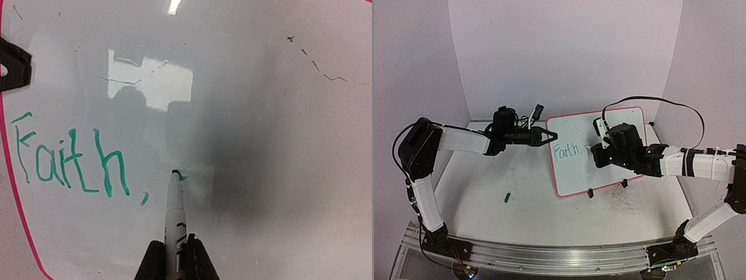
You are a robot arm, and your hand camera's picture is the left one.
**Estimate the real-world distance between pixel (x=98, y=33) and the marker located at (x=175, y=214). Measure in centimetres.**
~10.1 cm

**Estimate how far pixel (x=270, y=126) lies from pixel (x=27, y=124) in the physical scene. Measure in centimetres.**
Approximately 15.4 cm.

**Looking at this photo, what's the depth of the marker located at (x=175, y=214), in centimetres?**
Depth: 10.7 cm.

